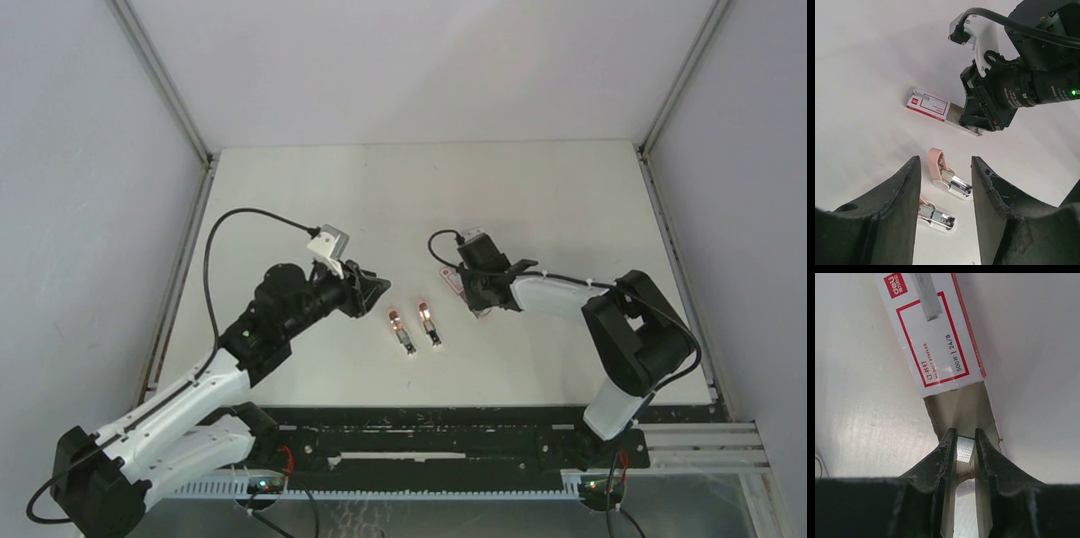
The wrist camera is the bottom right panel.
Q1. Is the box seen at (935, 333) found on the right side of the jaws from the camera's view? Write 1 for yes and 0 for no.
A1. 0

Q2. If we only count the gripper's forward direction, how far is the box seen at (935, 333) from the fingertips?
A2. 2.2 centimetres

